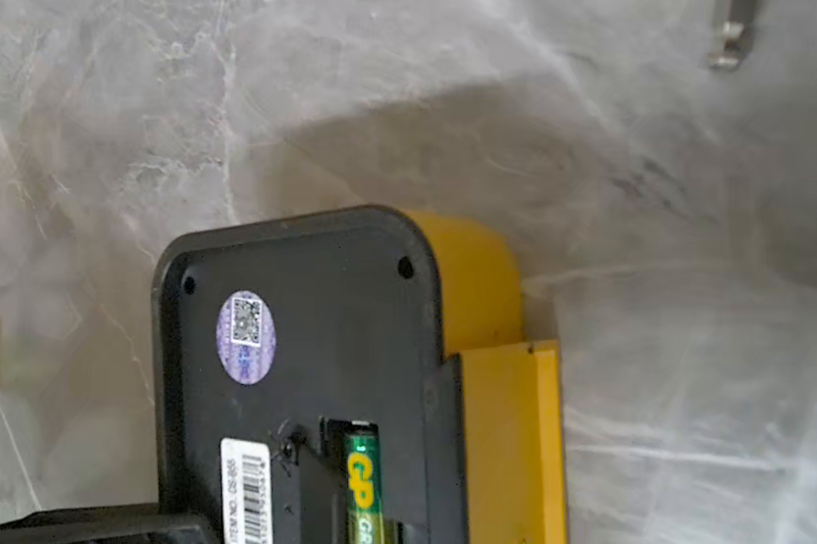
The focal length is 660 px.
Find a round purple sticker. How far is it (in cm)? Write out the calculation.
Pixel: (244, 325)
Endpoints: (246, 290), (246, 383)
Span in the image = 383 - 290 = 93 px
Physical span: about 2.3 cm
Distance from the camera = focal length * physical span / span in the image = 660 * 2.3 / 93 = 16.3 cm
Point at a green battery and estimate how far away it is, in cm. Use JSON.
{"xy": [362, 439], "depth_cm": 15.1}
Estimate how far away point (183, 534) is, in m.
0.184
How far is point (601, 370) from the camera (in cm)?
15.4
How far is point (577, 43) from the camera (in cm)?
15.6
